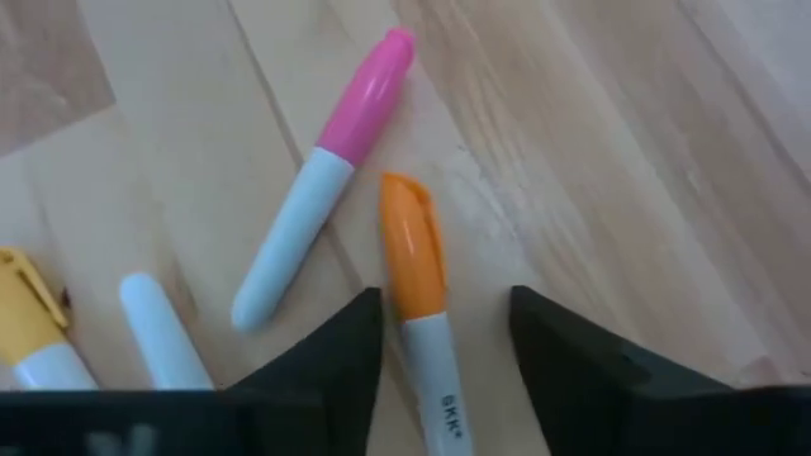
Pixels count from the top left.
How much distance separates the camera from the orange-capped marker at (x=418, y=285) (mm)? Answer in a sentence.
In this image, the depth of the orange-capped marker at (x=418, y=285) is roughly 90 millimetres.

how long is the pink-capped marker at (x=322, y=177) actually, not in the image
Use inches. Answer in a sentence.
Physically, the pink-capped marker at (x=322, y=177) is about 3.1 inches in length.

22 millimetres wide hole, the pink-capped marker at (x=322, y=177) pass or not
yes

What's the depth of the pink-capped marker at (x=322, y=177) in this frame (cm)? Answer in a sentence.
The pink-capped marker at (x=322, y=177) sits 9.3 centimetres from the camera.

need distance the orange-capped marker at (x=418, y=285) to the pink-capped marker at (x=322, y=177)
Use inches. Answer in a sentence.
The straight-line distance between the orange-capped marker at (x=418, y=285) and the pink-capped marker at (x=322, y=177) is 1.3 inches.

